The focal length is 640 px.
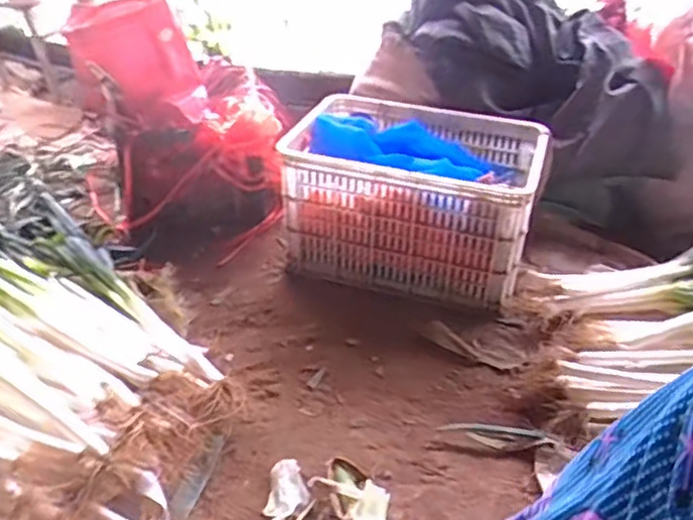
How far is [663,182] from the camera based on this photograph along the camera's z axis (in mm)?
1361

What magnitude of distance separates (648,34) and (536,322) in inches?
23.78

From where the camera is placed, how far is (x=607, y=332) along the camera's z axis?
120.6 centimetres

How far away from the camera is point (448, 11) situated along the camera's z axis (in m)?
1.370

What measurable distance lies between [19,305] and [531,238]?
1.019 metres

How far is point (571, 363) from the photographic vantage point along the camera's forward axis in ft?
3.625

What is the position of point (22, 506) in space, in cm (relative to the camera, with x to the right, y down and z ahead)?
(-41.0, 31.2, 81.6)

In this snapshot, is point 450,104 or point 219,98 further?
point 219,98

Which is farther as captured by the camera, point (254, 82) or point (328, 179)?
point (254, 82)

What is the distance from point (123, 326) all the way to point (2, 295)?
214mm

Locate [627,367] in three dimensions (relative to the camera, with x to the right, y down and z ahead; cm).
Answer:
(49.8, 19.0, 111.5)

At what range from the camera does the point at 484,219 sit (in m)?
1.185

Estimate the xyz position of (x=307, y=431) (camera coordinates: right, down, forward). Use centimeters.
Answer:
(-6.7, 29.7, 110.1)

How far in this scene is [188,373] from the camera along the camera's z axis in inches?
44.36

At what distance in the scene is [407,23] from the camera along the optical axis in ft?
4.716

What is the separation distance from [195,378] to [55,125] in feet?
3.815

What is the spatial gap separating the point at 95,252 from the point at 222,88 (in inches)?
18.88

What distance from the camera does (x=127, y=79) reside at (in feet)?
4.556

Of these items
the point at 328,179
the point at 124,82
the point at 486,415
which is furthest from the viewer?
the point at 124,82

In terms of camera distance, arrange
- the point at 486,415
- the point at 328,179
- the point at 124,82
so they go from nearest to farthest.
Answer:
the point at 486,415 < the point at 328,179 < the point at 124,82

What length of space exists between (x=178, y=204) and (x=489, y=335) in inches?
30.26

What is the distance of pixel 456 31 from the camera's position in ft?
4.366

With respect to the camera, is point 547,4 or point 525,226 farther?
point 547,4
